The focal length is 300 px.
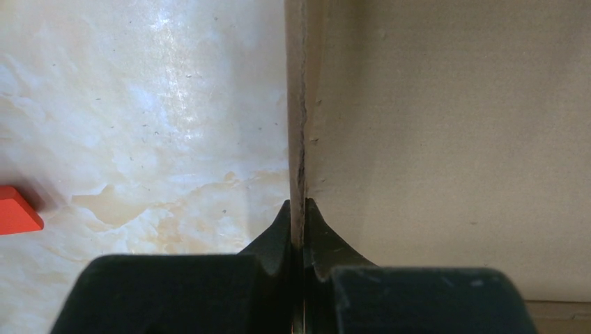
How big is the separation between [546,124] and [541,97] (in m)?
0.015

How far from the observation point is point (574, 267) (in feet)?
0.598

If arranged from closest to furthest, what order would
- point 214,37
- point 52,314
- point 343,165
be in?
1. point 214,37
2. point 343,165
3. point 52,314

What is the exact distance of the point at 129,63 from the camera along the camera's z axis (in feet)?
0.423

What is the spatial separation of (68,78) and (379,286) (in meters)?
0.161

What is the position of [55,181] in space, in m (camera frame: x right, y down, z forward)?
(-0.138, 0.008, 0.168)

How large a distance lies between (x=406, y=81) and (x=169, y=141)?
11.6 centimetres

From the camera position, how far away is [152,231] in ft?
0.615

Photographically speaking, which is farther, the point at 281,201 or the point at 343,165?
the point at 281,201

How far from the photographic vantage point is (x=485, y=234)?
16.9 cm

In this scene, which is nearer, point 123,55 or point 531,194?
point 123,55

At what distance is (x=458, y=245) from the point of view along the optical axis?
174 millimetres

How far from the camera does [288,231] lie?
10.0cm

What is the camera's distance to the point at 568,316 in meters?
0.194

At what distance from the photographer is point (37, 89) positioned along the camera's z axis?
0.450 ft

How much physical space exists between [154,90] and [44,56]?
47 millimetres

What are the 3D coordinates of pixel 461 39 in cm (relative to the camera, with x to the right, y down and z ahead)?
(6.3, -5.0, 11.7)

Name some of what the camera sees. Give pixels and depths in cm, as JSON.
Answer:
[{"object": "box", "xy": [454, 125], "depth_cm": 13.6}]
